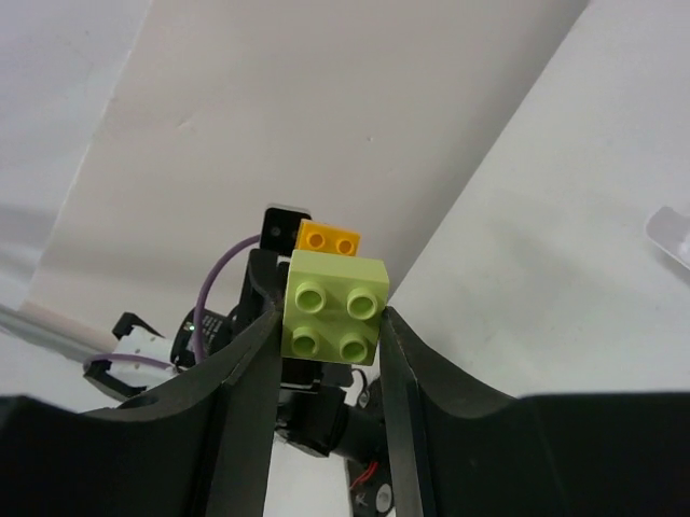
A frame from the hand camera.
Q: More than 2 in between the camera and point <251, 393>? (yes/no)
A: yes
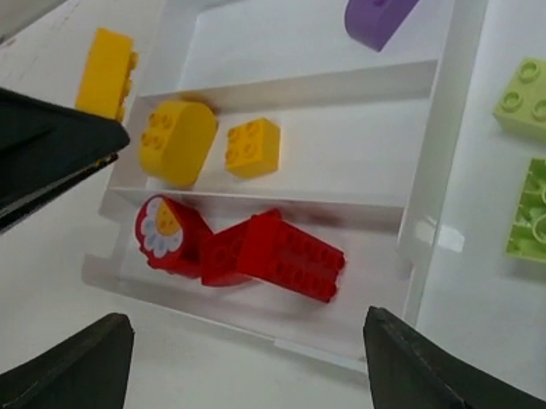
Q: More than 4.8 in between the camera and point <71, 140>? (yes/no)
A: yes
